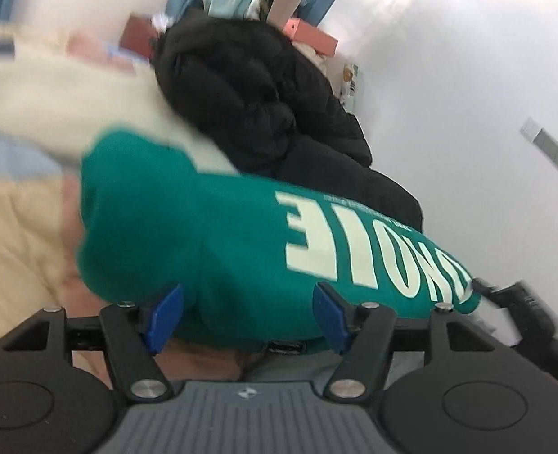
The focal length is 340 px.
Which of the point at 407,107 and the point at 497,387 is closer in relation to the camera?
the point at 497,387

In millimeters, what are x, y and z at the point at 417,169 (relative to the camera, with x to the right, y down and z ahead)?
(775, -312, 1777)

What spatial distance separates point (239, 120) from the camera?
1.727 ft

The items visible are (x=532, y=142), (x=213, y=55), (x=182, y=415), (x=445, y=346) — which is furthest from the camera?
(x=532, y=142)

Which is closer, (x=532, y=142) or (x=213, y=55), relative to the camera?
(x=213, y=55)

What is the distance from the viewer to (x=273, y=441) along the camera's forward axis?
0.163 feet

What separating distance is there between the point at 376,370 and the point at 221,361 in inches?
9.23

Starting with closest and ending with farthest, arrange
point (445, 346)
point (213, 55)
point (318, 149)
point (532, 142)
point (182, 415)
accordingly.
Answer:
1. point (182, 415)
2. point (445, 346)
3. point (213, 55)
4. point (318, 149)
5. point (532, 142)

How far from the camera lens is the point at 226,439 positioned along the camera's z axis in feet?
0.161

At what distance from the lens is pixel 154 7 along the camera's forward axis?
2.094m

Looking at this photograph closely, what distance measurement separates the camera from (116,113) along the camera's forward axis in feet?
1.608

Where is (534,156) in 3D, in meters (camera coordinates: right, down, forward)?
(1.309, -0.335, 1.349)

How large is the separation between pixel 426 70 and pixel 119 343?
2071mm

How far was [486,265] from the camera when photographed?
1542 millimetres

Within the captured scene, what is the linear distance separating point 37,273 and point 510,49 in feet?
6.966

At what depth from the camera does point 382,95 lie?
6.170 ft

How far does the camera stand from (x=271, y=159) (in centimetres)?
57.1

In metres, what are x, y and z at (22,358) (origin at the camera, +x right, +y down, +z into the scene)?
(-0.058, 0.031, 0.058)

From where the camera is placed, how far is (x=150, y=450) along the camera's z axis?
4.4 centimetres

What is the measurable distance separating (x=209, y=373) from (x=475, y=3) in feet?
7.301

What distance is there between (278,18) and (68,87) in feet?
4.541

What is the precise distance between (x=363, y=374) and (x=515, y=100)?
193.6 cm

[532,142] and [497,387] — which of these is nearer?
[497,387]
